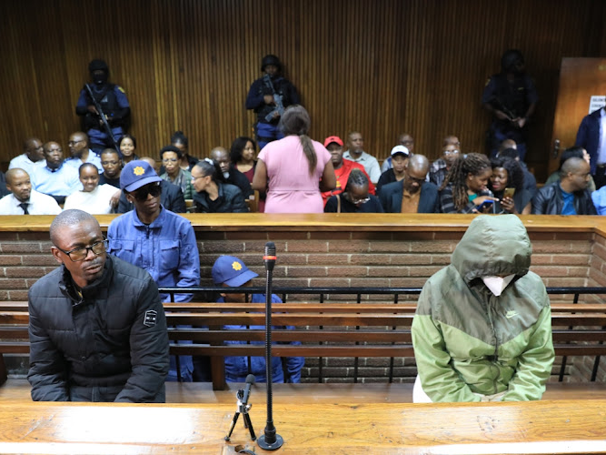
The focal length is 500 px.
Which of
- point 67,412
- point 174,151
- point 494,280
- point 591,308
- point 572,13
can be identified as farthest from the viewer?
point 572,13

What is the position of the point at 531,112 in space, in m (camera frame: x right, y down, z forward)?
(3.44, -1.73, 7.50)

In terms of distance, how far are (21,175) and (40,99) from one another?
491 cm

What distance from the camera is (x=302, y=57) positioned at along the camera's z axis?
26.0 ft

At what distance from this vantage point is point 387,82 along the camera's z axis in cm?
805

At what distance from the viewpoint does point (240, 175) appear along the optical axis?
16.1ft

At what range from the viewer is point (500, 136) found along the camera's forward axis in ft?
25.2

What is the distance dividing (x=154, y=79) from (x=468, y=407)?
771 cm

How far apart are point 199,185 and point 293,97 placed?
3.94 m

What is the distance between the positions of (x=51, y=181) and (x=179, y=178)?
1.69m

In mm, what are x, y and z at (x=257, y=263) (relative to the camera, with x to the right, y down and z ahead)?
(-303, 239, 3330)

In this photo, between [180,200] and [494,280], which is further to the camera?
[180,200]

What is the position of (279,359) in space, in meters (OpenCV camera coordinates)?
(-0.14, 0.77, 2.90)

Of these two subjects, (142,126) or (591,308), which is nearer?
(591,308)

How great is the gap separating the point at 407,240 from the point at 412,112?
541cm

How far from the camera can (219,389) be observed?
2.75 m

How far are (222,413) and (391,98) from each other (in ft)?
24.4

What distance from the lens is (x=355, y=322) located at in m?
2.64

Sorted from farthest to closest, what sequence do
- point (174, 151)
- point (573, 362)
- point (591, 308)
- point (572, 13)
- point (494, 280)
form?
point (572, 13) > point (174, 151) > point (573, 362) > point (591, 308) > point (494, 280)

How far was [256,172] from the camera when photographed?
11.8 feet

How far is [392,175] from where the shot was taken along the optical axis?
5110 mm

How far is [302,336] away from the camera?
8.77 feet
